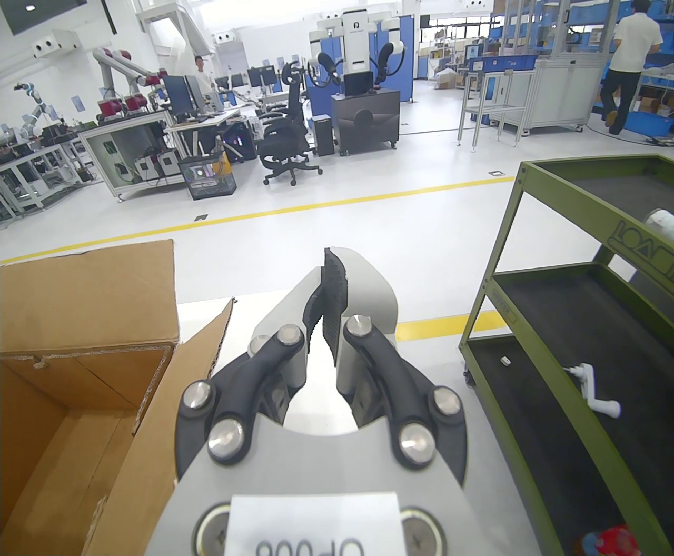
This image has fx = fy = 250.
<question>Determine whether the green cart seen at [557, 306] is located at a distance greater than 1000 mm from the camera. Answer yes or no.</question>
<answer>no</answer>
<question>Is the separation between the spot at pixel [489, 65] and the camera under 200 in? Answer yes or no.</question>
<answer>yes</answer>
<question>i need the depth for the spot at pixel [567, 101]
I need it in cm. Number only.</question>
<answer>279.3</answer>
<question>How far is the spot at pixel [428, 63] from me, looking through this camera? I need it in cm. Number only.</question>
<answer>570.4</answer>
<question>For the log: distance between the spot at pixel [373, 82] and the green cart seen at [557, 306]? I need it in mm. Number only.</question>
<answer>3288</answer>
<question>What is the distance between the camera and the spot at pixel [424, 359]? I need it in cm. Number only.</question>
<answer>105.7</answer>
